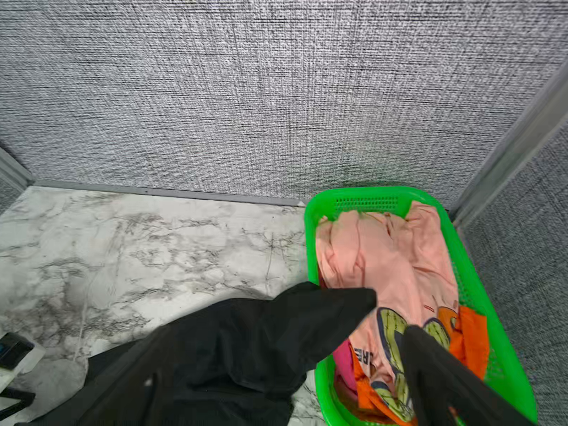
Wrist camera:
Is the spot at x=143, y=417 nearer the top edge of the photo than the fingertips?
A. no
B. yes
A.
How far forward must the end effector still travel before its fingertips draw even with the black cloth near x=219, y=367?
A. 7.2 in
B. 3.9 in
A.
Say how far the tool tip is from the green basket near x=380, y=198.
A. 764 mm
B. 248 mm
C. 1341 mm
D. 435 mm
D.
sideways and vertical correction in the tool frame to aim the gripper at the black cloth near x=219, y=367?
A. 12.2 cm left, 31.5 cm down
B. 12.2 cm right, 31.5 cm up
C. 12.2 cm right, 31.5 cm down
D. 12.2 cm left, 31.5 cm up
A.
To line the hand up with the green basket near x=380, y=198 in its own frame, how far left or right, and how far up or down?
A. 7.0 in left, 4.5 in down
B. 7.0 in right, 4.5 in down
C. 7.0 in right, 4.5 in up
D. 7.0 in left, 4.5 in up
B.
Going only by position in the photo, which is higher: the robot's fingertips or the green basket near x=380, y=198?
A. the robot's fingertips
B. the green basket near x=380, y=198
B.
